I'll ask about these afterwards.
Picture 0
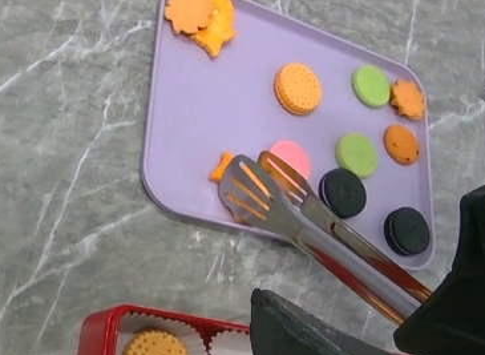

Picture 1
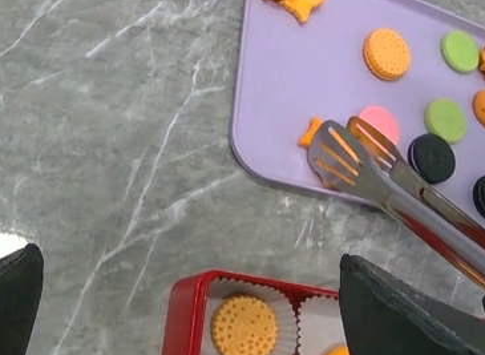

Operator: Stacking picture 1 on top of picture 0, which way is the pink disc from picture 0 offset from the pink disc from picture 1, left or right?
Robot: Left
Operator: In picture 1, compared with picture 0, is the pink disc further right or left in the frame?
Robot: Right
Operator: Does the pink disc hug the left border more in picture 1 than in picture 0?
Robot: No
